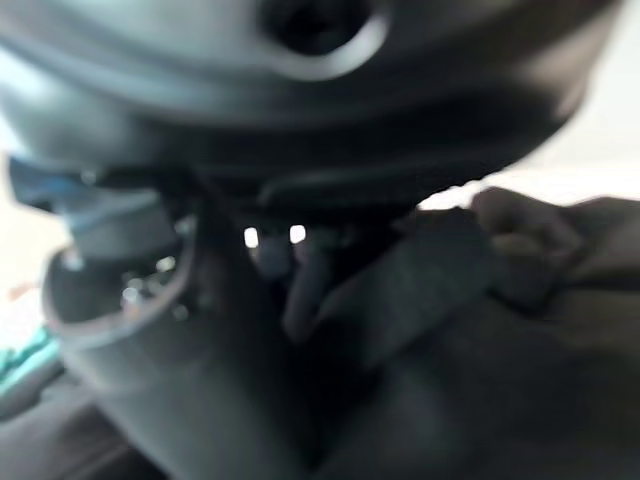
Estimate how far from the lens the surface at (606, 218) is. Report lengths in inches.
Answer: 5.1 inches
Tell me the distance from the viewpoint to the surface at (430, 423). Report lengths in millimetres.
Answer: 73 millimetres
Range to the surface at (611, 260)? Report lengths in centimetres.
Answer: 11.1 centimetres
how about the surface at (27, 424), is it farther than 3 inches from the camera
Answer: yep
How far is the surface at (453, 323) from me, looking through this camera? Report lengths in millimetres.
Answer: 89 millimetres
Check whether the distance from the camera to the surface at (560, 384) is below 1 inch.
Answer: nope
